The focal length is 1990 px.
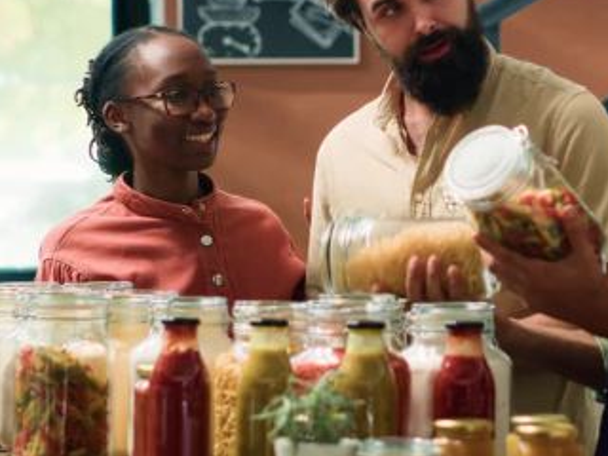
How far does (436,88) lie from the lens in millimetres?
3061

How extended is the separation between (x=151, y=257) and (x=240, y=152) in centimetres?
284

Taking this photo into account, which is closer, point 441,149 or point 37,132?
point 441,149

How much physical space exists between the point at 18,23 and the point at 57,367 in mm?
3899

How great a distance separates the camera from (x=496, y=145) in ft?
7.74

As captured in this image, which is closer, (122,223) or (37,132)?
(122,223)

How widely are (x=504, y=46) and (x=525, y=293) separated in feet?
12.6

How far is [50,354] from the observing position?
2398mm

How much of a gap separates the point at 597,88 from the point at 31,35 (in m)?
1.76

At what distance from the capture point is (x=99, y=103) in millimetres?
3325

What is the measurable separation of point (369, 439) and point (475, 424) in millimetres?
126

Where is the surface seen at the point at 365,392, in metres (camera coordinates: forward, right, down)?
(2.17, 0.07, 0.18)

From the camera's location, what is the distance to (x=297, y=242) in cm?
605

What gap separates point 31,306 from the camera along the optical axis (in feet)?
8.01

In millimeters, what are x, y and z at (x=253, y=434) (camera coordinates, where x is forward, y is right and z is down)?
(2215, -56, 228)

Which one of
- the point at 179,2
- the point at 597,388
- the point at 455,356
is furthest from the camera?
the point at 179,2

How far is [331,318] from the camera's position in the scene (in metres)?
2.29

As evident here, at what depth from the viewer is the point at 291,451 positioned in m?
2.09

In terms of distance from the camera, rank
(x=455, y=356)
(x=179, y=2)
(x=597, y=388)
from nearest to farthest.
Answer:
(x=455, y=356), (x=597, y=388), (x=179, y=2)

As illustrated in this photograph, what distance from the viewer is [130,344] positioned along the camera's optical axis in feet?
8.24

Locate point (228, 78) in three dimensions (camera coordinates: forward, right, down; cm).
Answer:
(600, -23, -45)

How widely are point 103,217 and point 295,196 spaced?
109 inches

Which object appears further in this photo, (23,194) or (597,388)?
(23,194)
